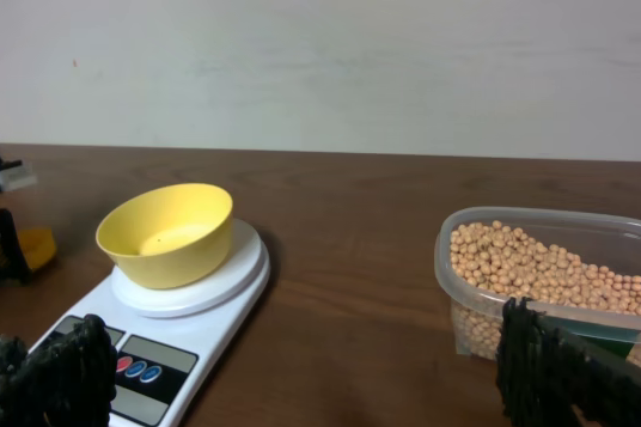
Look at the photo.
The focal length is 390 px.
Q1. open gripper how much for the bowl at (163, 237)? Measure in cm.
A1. 9.9 centimetres

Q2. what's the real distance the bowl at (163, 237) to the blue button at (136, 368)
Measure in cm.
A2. 13.4 centimetres

